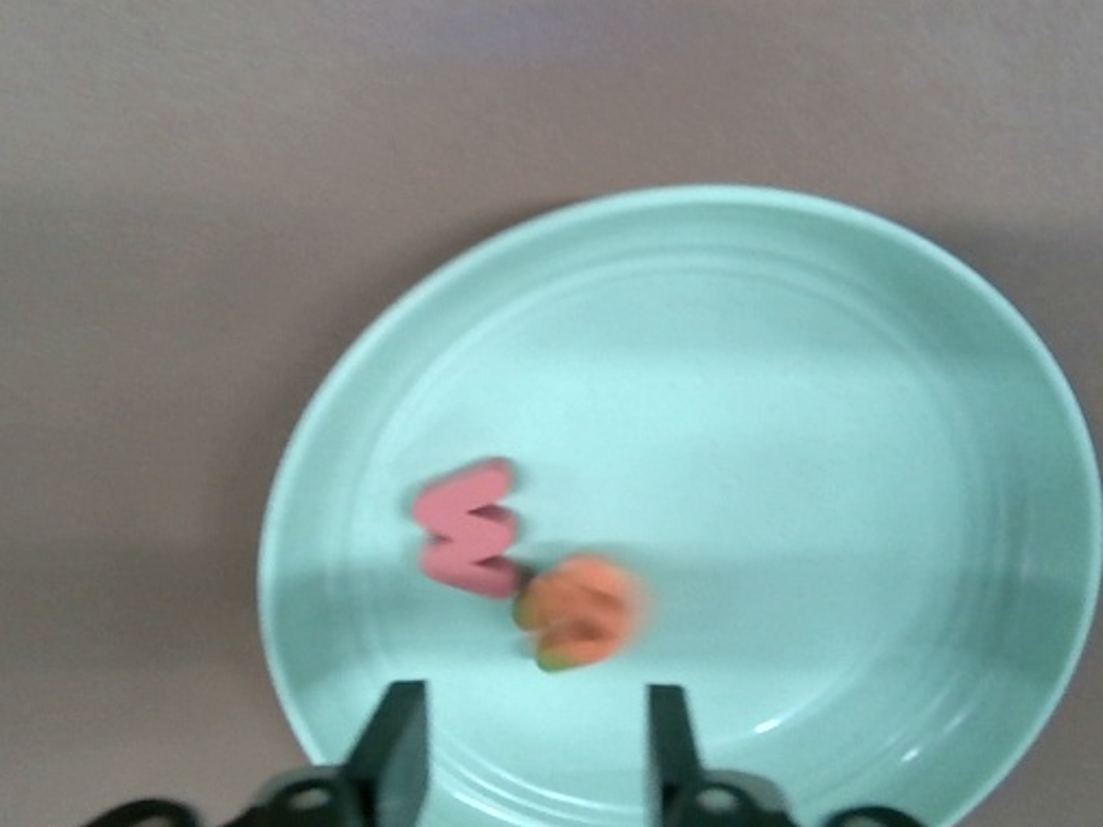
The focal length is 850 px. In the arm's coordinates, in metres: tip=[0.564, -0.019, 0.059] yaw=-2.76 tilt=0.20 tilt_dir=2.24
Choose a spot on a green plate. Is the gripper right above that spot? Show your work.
Green plate: pixel (830, 447)
Going straight down, the gripper lands at: (538, 598)
Gap right in the picture ≈ 0.075 m
Gap up in the picture ≈ 0.036 m
Picture right, in the arm's axes = (cos(yaw), sin(yaw)) = (cos(-2.76), sin(-2.76)) = (-0.928, -0.372)
Picture up, in the arm's axes = (-sin(yaw), cos(yaw)) = (0.372, -0.928)
Move = gap right · picture right + gap up · picture up = 0.075 · (-0.928, -0.372) + 0.036 · (0.372, -0.928) = (-0.056, -0.061) m
New position = tip + move = (0.564, -0.019) + (-0.056, -0.061) = (0.508, -0.080) m
Distance to move = √((-0.056)² + (-0.061)²) = 0.083 m
Lined up (within 0.02 m)? 0.083 ≥ 0.02, so no
